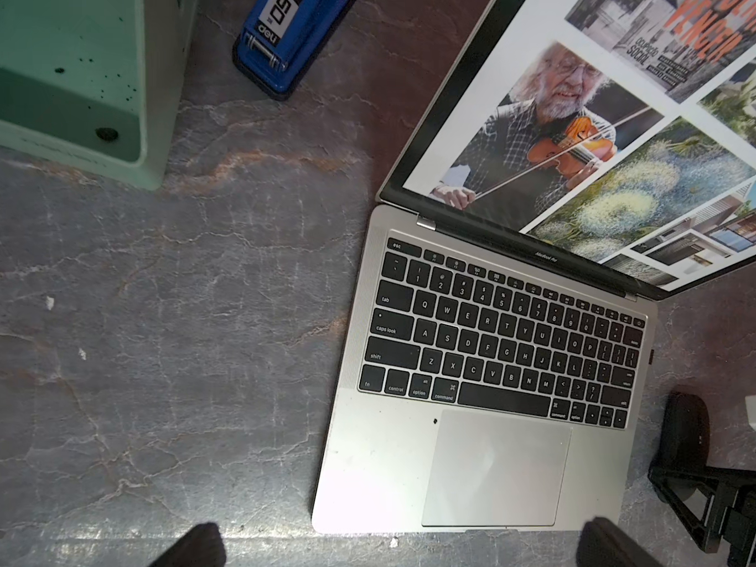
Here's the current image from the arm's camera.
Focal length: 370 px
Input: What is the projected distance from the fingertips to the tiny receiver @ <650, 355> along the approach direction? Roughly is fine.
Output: Approximately 26 cm.
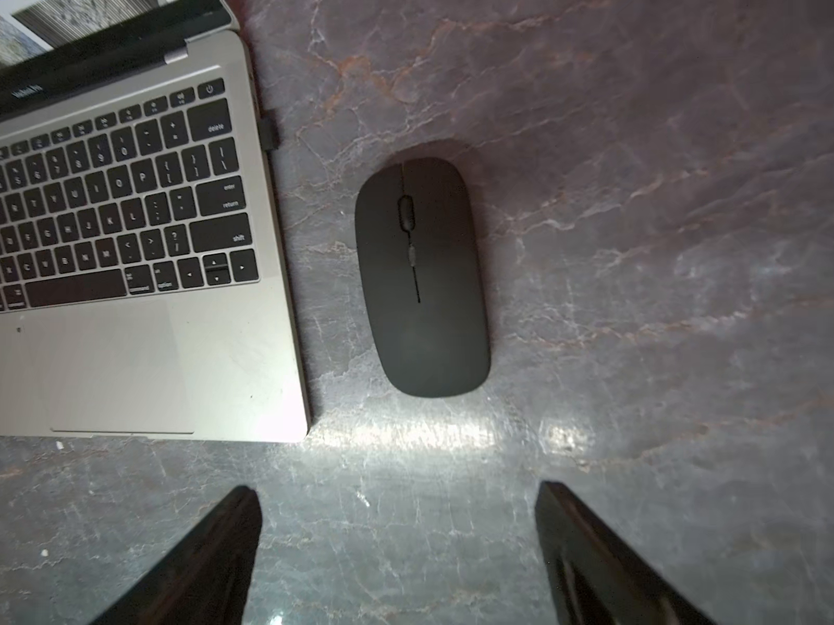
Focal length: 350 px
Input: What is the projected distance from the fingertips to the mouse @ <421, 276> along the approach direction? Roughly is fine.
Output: Approximately 9 cm.
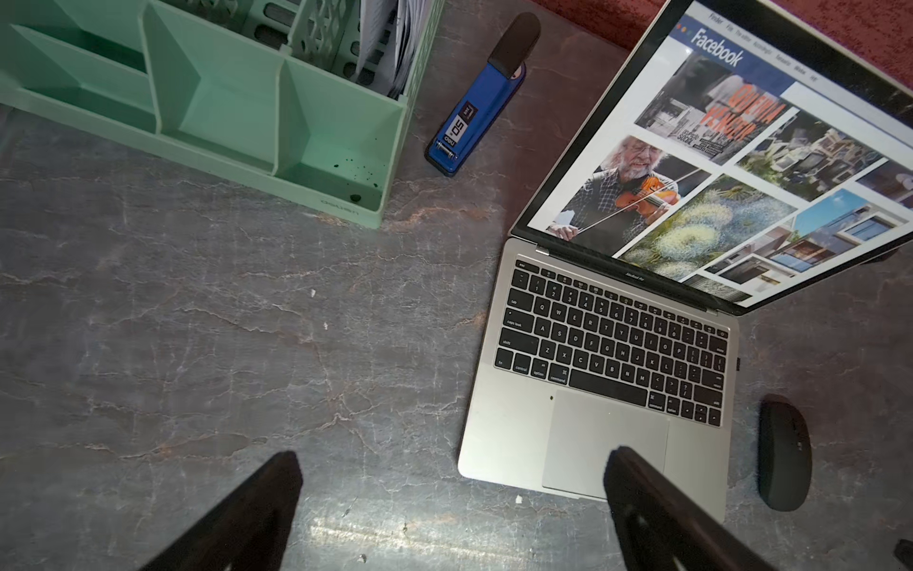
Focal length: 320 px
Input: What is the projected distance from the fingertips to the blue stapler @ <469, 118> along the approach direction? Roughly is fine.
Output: Approximately 26 cm.
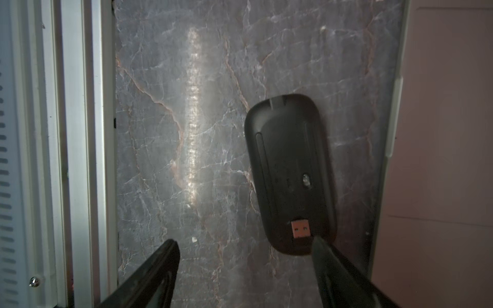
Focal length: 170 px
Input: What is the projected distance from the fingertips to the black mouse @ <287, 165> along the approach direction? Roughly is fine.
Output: Approximately 4 cm.
